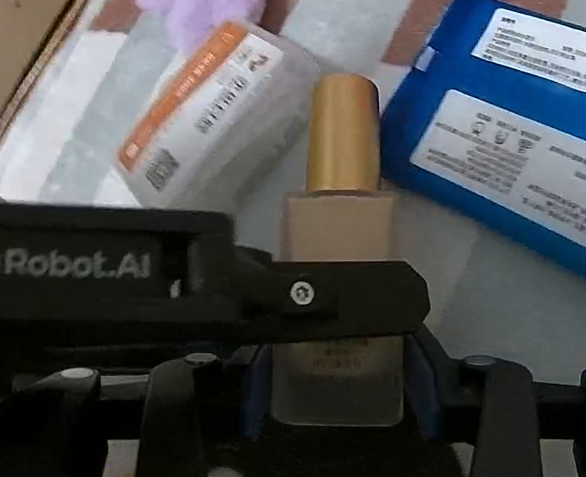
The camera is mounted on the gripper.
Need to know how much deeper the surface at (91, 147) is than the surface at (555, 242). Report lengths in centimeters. With the surface at (555, 242) set to zero depth, the surface at (91, 147) sits at 17.3 centimetres.
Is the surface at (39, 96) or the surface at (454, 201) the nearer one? Of the two, the surface at (39, 96) and the surface at (454, 201), the one nearest the camera is the surface at (454, 201).
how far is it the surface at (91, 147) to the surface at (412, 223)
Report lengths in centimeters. The direct distance between the surface at (91, 147) and the surface at (412, 223) works out to 21.6 centimetres.
